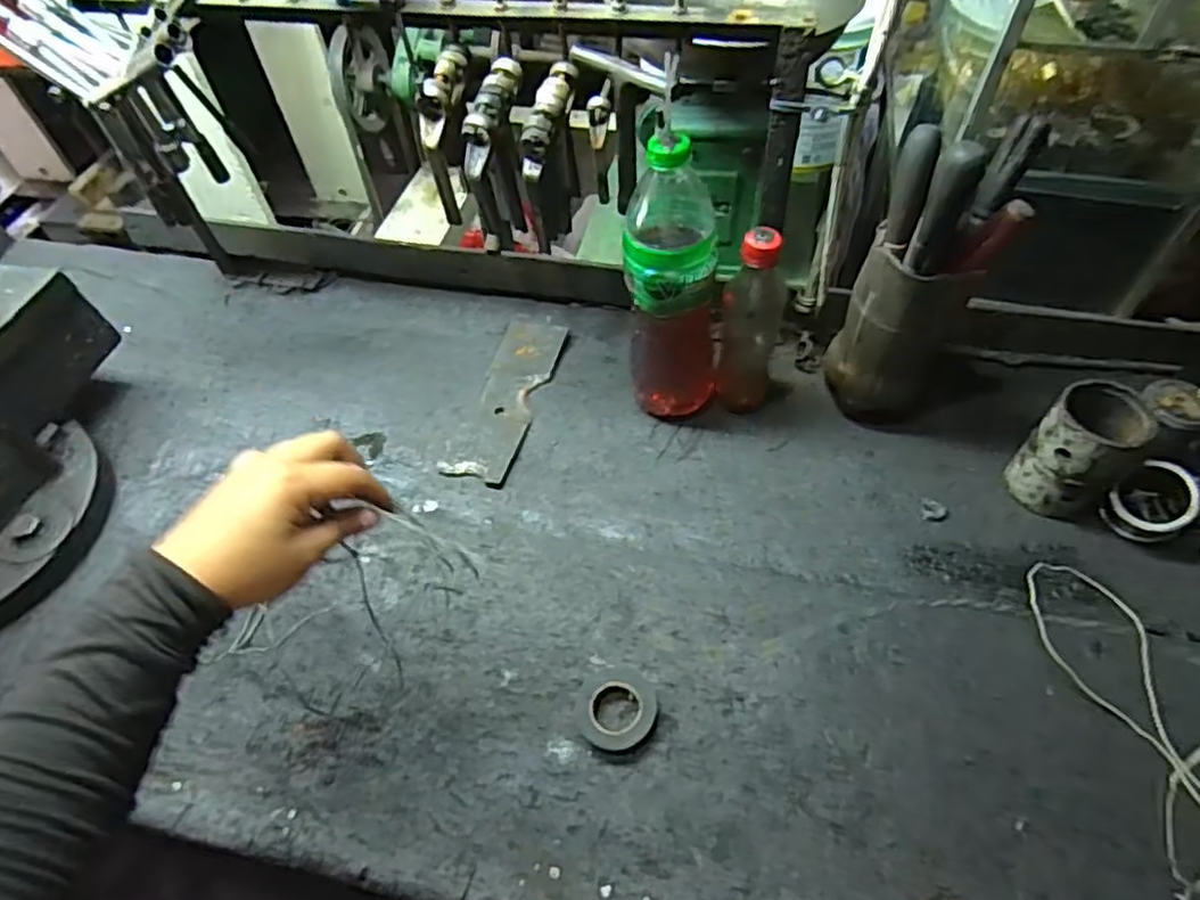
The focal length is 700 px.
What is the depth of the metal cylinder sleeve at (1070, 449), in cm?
58.7
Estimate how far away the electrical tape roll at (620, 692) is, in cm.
53.4
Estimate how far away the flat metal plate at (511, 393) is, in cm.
72.5
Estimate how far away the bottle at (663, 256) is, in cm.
61.2
